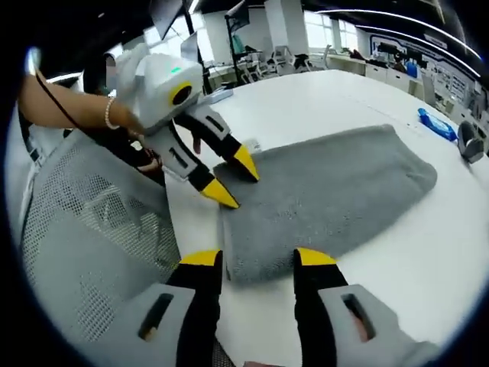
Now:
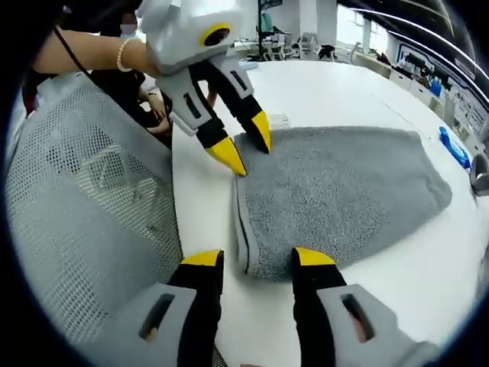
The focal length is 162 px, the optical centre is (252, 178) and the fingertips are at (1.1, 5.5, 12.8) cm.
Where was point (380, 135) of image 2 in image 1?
[352, 137]
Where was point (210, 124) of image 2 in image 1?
[197, 170]
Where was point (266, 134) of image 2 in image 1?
[251, 167]
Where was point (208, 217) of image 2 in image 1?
[206, 244]
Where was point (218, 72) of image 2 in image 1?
[194, 120]
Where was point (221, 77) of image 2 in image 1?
[198, 124]
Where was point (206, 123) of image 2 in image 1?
[194, 170]
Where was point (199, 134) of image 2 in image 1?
[190, 180]
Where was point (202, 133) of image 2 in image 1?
[192, 179]
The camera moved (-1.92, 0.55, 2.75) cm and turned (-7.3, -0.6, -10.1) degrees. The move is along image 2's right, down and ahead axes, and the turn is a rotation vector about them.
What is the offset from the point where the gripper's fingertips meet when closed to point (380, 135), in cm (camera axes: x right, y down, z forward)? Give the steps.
In image 1: (352, 137)
Lens distortion: too large to triangulate
Depth by eye: about 19.8 cm
Right of the camera: about 20.8 cm
Down from the camera: about -7.0 cm
From the fingertips = (right, down, depth) - fingertips = (20.8, -7.0, 19.8) - (1.1, 5.5, 12.8) = (19.7, -12.5, 7.0) cm
Between the fingers? no
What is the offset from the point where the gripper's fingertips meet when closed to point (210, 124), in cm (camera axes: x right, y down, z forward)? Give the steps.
In image 1: (197, 170)
Lens distortion: too large to triangulate
Depth by eye: about 14.3 cm
Right of the camera: about -4.0 cm
Down from the camera: about -5.1 cm
From the fingertips = (right, down, depth) - fingertips = (-4.0, -5.1, 14.3) - (1.1, 5.5, 12.8) = (-5.1, -10.6, 1.5) cm
Between the fingers? no
